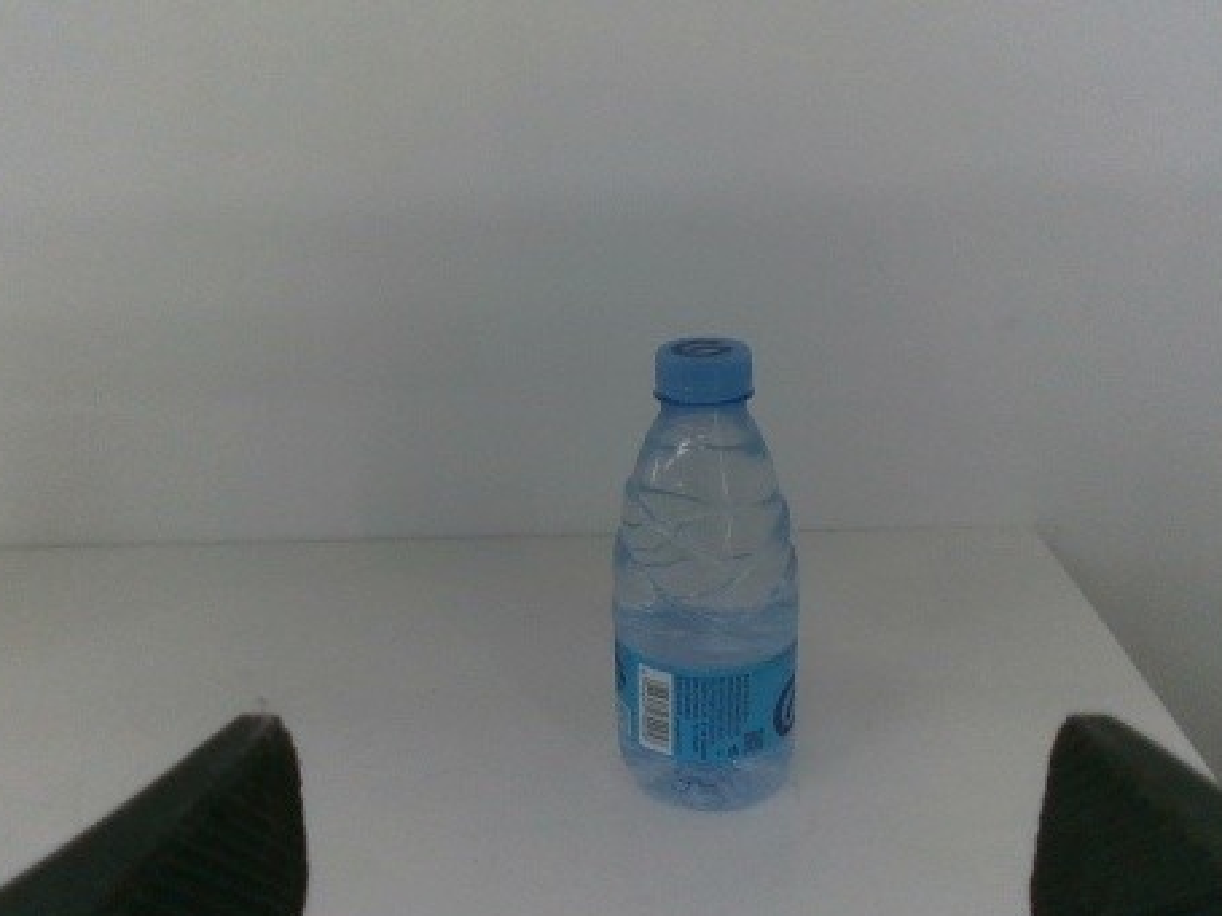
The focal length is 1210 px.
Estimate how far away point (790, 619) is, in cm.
41.3
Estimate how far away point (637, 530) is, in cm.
40.3
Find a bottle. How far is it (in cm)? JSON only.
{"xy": [705, 562], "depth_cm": 39.4}
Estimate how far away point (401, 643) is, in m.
0.544
